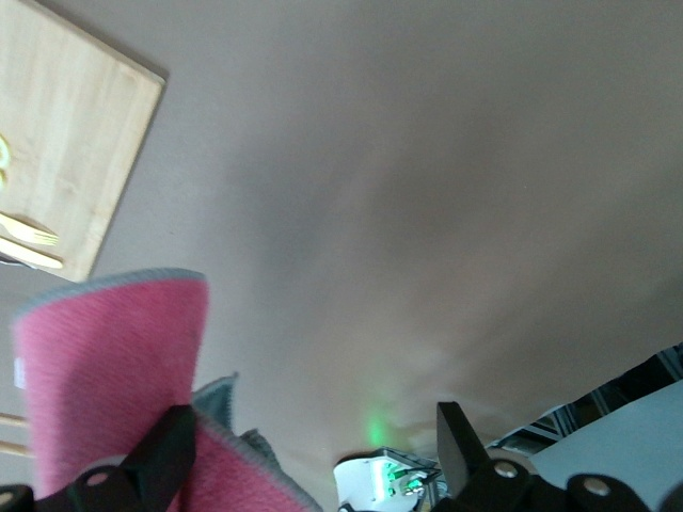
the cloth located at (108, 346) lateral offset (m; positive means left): 0.07
